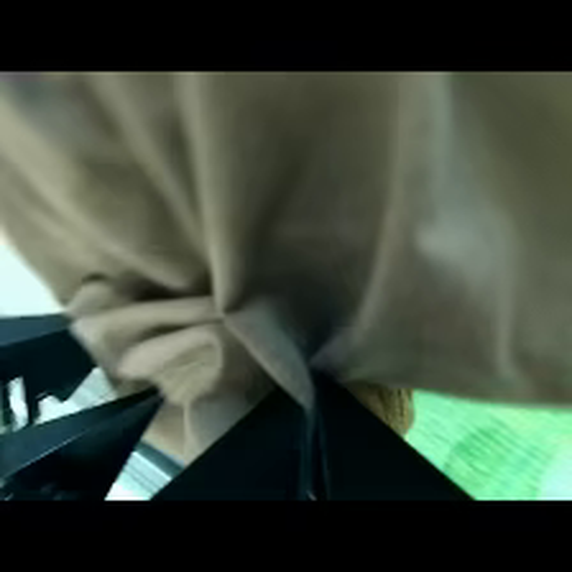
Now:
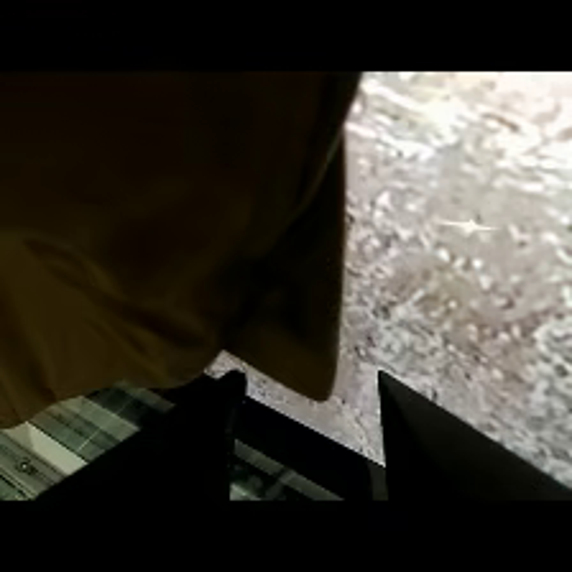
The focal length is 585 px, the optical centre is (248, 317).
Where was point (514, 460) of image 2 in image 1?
on the gripper
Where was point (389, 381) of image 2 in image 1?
on the gripper
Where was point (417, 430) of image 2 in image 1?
on the gripper
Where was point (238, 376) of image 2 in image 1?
on the gripper
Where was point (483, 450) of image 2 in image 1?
on the gripper
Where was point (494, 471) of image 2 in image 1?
on the gripper
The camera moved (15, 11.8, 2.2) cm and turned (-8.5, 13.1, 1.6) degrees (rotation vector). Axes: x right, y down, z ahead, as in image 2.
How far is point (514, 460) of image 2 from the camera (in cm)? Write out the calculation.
In image 1: it moves with the camera, so can't triangulate
Estimated depth ≈ 11.1 cm
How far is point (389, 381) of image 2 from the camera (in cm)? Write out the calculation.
In image 1: it moves with the camera, so can't triangulate
Estimated depth ≈ 15.4 cm
